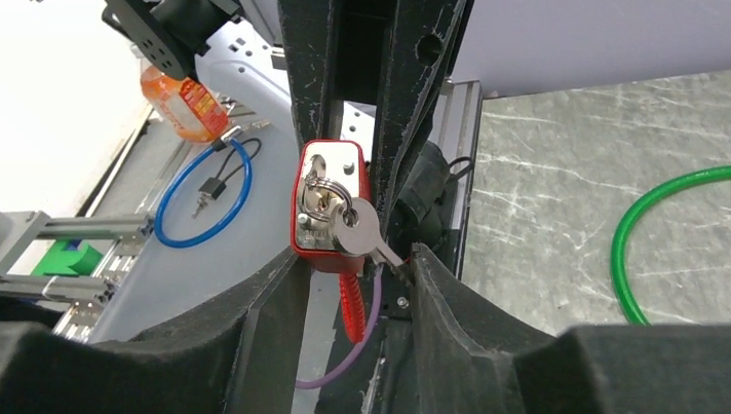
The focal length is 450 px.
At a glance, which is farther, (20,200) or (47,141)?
(47,141)

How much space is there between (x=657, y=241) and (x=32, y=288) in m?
0.88

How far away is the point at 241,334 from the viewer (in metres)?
0.08

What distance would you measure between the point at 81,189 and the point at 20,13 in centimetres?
91.9

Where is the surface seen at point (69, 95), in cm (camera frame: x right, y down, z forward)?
(-161.7, -61.1, 243.2)

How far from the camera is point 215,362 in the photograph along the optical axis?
0.210ft

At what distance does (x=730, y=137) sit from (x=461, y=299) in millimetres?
544

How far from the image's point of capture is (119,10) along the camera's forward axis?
0.39 metres

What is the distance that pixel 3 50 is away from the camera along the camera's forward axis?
2.15 m

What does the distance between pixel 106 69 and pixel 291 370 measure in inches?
121.13

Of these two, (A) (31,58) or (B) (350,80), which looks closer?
(B) (350,80)

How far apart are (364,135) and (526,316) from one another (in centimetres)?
23.5

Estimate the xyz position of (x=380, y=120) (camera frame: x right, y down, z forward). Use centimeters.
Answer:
(0.5, -2.8, 14.5)

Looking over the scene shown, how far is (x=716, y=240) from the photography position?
410 millimetres

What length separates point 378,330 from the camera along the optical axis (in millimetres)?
474

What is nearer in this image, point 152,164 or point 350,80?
point 350,80

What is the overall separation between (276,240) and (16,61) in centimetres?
238.1

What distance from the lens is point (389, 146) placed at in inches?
5.80

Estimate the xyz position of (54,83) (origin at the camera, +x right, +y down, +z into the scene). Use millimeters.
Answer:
(-1649, -655, 2365)

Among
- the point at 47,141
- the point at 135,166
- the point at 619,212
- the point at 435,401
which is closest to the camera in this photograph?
the point at 435,401

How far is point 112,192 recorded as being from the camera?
2.48 meters

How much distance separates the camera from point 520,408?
4.7 centimetres

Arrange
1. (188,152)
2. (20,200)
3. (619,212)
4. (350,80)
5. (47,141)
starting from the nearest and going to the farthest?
(350,80), (619,212), (188,152), (20,200), (47,141)
